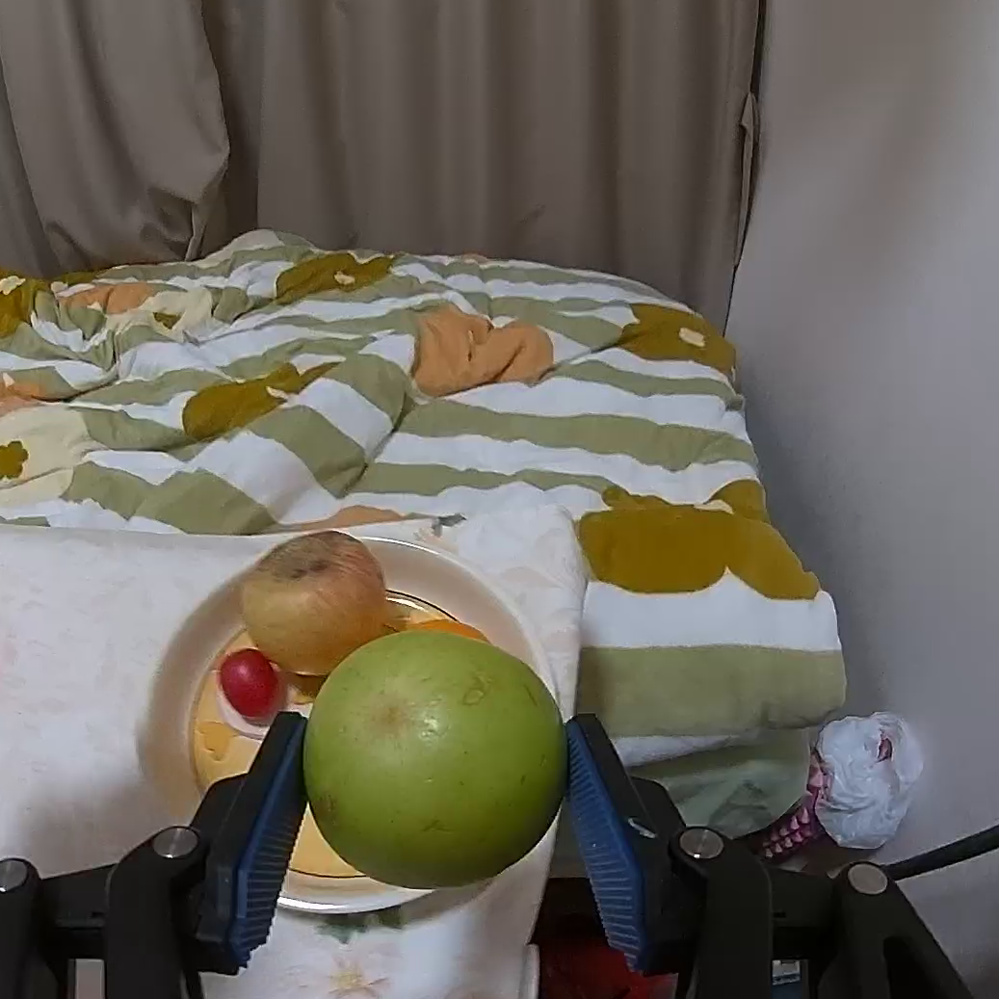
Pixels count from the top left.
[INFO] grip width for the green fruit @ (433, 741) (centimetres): 4.8
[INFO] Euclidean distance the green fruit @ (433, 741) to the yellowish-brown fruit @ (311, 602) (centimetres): 17.5
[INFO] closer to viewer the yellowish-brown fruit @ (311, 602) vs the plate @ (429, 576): yellowish-brown fruit
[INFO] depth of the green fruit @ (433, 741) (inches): 3.7
